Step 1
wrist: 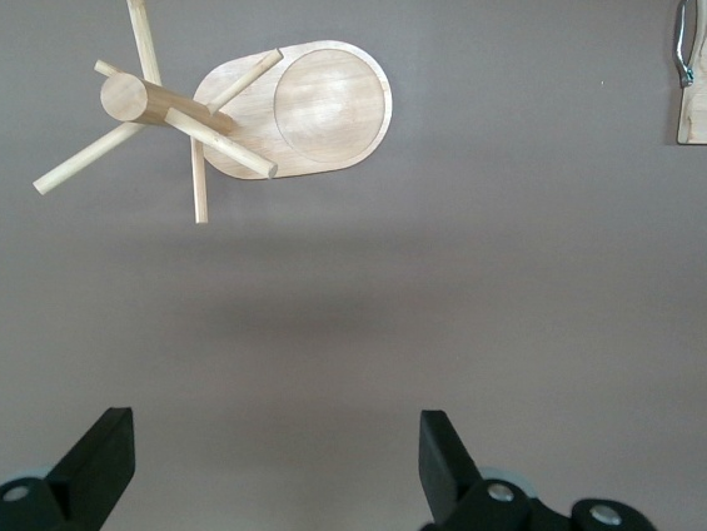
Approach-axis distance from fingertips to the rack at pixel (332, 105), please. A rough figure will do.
37 cm.
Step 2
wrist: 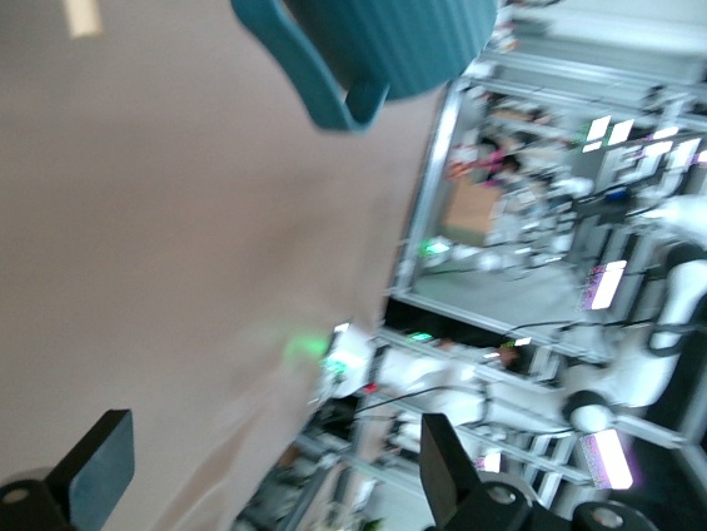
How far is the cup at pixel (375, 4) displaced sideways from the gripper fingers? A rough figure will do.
Right by 3 cm.
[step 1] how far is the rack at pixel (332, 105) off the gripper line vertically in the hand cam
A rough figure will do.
Up by 17 cm.
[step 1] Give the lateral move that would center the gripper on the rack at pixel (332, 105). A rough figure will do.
Right by 3 cm.
